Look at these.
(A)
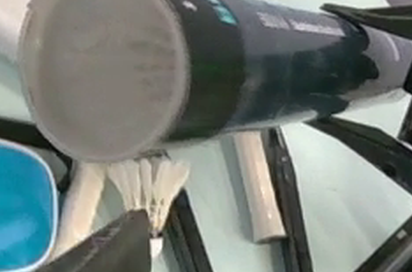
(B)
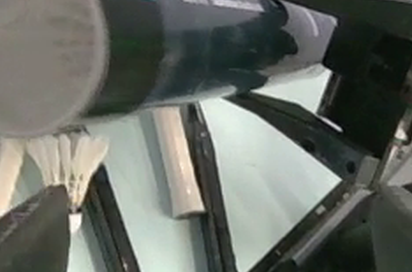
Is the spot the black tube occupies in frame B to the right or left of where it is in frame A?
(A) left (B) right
(A)
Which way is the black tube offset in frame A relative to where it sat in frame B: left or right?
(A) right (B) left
(A)
